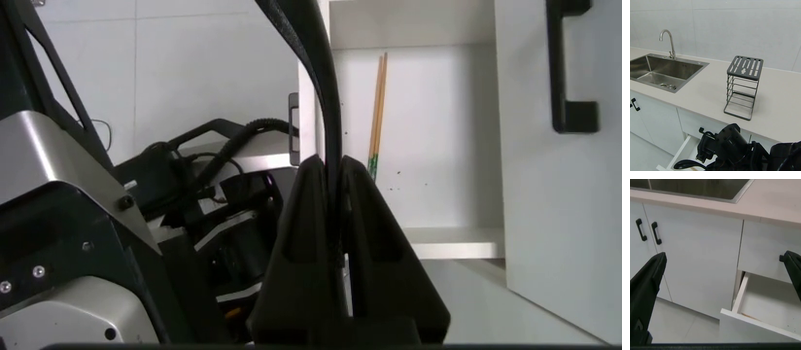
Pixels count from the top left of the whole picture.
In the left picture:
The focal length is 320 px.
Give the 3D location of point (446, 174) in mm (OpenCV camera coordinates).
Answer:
(219, -1, 492)

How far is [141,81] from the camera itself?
993 mm

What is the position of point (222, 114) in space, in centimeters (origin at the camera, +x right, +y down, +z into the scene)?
(-25.1, -18.4, 95.4)

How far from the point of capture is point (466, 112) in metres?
0.490

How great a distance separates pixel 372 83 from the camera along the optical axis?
1.679 feet

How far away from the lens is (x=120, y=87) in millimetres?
1002

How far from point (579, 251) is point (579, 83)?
0.394 ft

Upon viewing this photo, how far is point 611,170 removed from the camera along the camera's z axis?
7.77 inches

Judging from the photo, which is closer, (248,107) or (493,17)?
(493,17)

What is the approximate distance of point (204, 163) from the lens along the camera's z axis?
0.668 metres

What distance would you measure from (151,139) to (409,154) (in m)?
0.806

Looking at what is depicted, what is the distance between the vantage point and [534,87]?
267 mm

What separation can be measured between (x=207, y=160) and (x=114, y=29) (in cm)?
69.8

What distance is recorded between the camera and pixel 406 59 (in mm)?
502

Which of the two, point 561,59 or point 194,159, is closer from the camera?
point 561,59

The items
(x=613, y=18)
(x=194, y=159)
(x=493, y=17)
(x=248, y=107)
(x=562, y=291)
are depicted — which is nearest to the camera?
(x=613, y=18)

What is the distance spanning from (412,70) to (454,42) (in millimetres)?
75

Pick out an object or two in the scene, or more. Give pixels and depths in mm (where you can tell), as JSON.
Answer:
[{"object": "black pull handle", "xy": [557, 68], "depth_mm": 213}, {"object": "thin black utensil handle", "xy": [313, 67]}, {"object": "white panel", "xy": [529, 194], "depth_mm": 276}, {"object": "open white drawer", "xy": [447, 127], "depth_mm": 494}]
